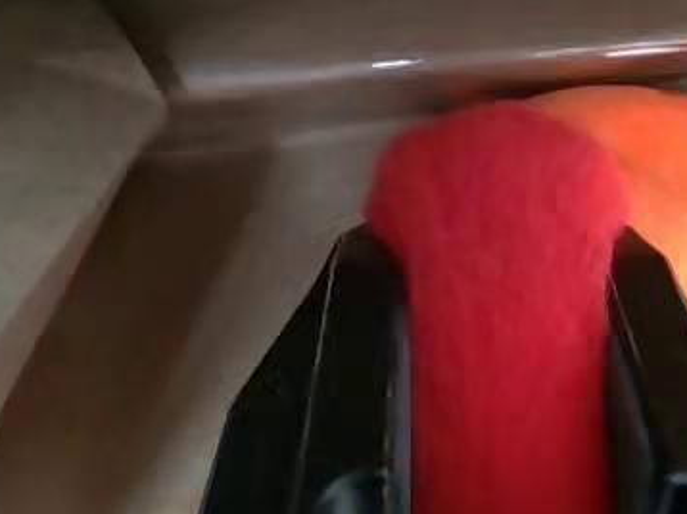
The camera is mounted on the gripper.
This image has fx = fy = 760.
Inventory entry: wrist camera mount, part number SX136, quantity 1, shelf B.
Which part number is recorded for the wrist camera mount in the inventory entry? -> The part number recorded for the wrist camera mount is SX136.
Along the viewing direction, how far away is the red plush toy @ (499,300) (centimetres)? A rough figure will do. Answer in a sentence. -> The red plush toy @ (499,300) appears at a camera distance of 7cm.
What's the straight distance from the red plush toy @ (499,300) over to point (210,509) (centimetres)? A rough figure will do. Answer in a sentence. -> As the crow flies, the red plush toy @ (499,300) to point (210,509) is 3cm.
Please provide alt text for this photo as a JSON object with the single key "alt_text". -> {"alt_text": "A close view of a fuzzy red object between two black gripper fingers, with a rounded orange object behind it and a brownish surface around them."}
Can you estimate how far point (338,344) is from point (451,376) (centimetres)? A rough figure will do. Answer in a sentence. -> The direct distance between point (451,376) and point (338,344) works out to 1cm.
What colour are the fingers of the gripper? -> The fingers of the gripper are black.
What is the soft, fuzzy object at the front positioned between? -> Between the two gripper fingers.
